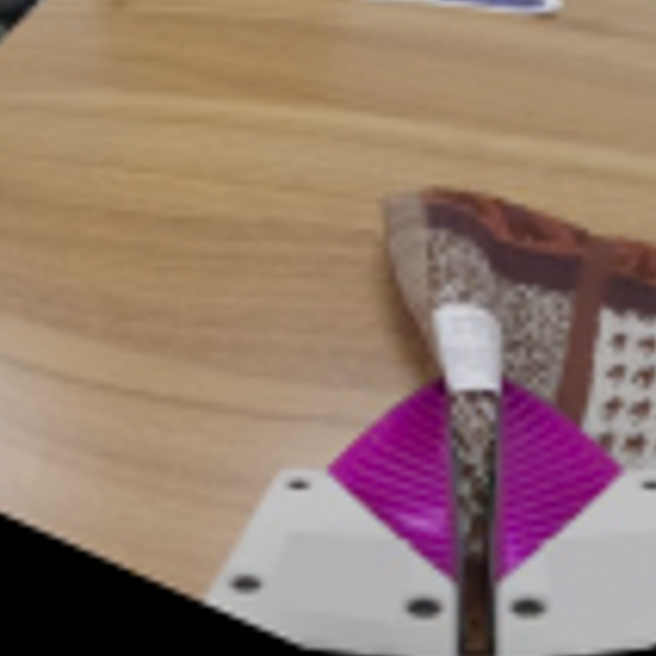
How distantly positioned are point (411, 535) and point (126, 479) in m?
0.135

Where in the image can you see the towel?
(448, 293)

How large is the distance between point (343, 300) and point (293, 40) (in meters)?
0.210

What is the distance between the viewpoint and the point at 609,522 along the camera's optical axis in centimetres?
8.8

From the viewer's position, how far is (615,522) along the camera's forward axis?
0.287 feet

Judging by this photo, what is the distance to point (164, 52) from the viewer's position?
328mm

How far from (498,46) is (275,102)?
0.548 ft

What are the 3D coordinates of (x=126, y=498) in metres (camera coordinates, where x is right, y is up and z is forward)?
(-0.080, -0.069, 0.188)

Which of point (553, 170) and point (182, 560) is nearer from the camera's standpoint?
point (182, 560)

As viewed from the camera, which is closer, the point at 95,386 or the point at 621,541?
the point at 621,541

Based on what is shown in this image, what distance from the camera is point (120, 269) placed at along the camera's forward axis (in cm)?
24.0

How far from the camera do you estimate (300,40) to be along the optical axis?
1.092 feet

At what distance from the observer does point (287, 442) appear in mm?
200

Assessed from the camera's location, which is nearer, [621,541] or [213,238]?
[621,541]

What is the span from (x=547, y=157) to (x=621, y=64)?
143 mm

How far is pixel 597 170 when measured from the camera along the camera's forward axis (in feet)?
0.866

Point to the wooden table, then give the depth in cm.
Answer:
[219, 201], 25.8 cm

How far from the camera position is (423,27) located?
1.117 feet

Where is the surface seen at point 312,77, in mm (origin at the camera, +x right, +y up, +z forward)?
(-15, 151, 309)
